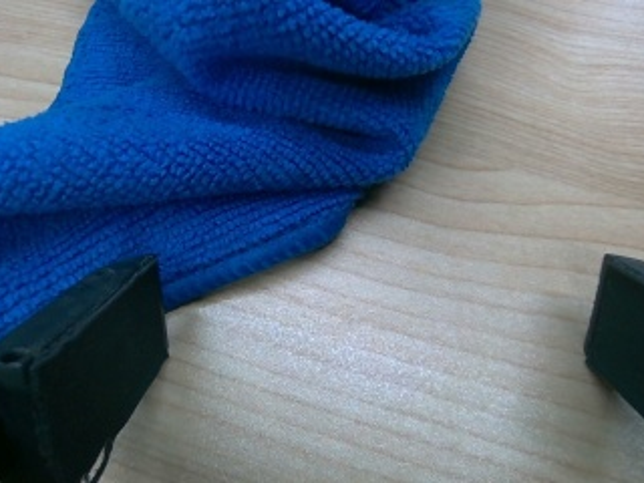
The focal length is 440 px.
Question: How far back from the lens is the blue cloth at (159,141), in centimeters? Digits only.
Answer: 8.7

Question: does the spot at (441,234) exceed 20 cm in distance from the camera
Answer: no

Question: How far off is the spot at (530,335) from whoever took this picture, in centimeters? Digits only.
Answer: 9.8

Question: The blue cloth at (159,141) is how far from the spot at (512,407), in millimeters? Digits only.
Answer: 90

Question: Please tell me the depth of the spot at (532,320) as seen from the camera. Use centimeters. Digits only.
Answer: 9.9

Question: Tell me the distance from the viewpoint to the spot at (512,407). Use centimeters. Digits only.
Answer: 9.0

